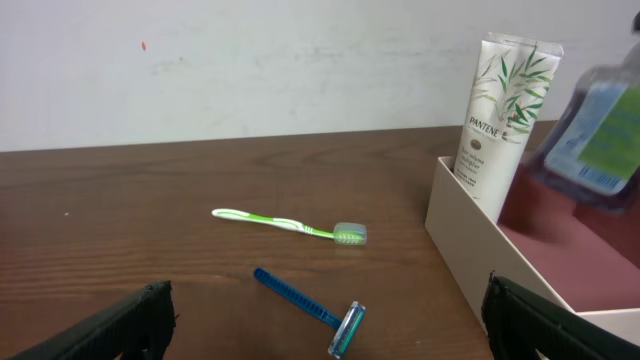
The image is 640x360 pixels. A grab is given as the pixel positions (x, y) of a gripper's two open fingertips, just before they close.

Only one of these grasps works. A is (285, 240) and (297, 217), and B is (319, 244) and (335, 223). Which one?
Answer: A

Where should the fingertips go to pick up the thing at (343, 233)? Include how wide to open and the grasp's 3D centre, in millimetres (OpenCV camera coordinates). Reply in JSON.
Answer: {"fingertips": [[284, 239], [302, 219]], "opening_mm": 41, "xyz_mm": [-33, 56, 378]}

